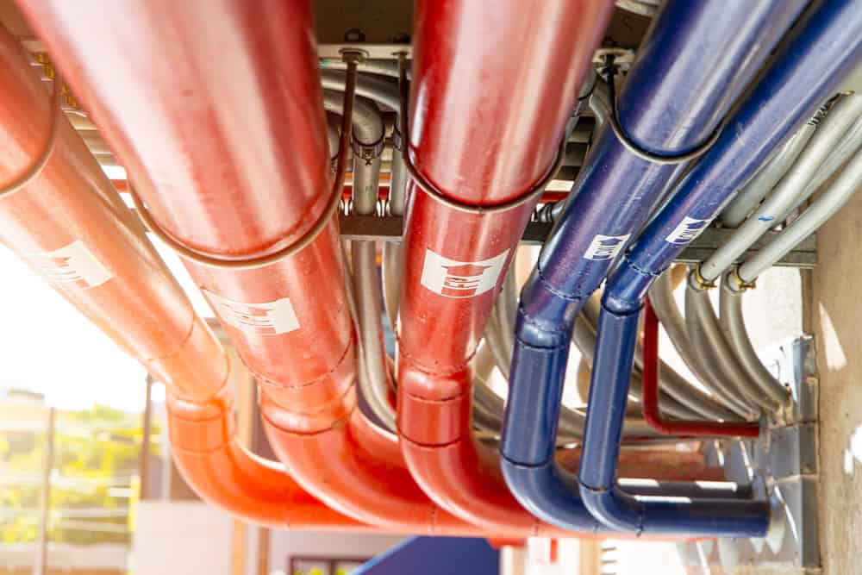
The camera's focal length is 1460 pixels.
Input: Planning a pinch grasp on the pipe clamp at (440, 194): how wide is it in m? Digits only.
Output: 0.17
Input: Planning a pinch grasp on the pipe joint at (201, 422): how wide is it in m? Digits only.
Output: 0.12
Input: Planning a pinch grasp on the red pipe at (653, 396): how wide is it in m? Digits only.
Output: 0.03
Input: Planning a pinch grasp on the orange pipe at (241, 471): how wide is it in m? Digits only.
Output: 0.12
Input: What length does the pipe elbow at (549, 496) have in m? Digits only.
Output: 0.21
